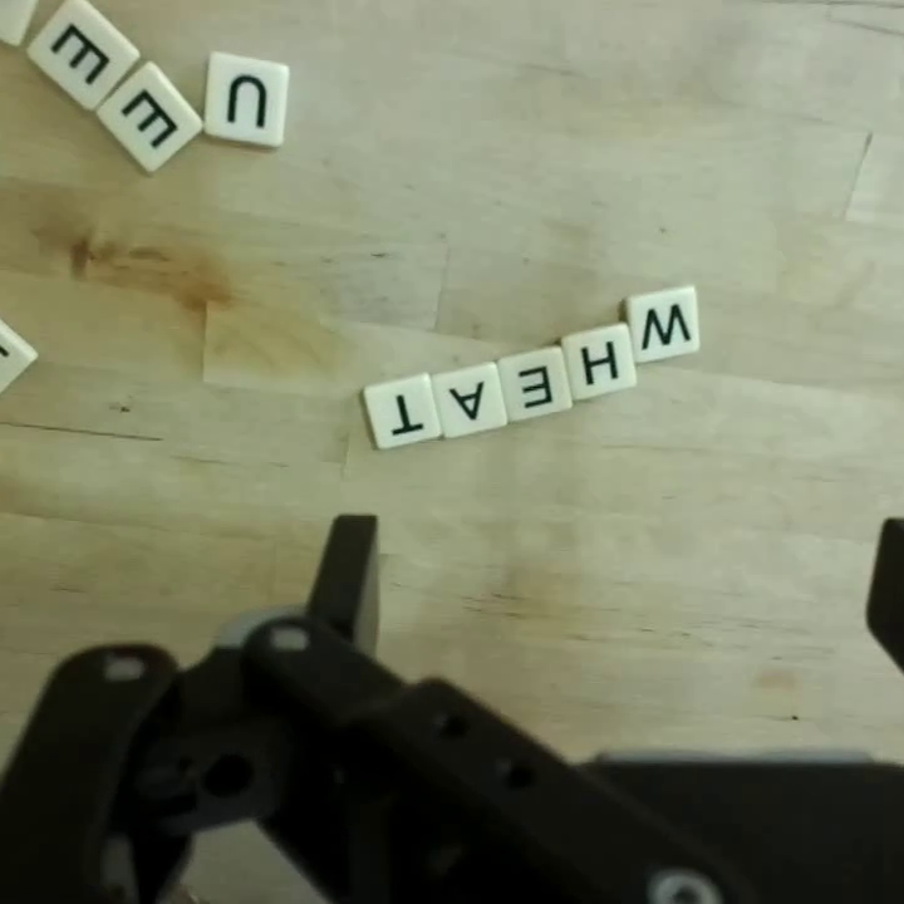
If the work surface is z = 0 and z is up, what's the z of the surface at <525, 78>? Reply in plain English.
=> The surface at <525, 78> is 0.000 meters above the work surface.
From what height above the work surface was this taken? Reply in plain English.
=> The lens's height over the work surface is 0.241 meters.
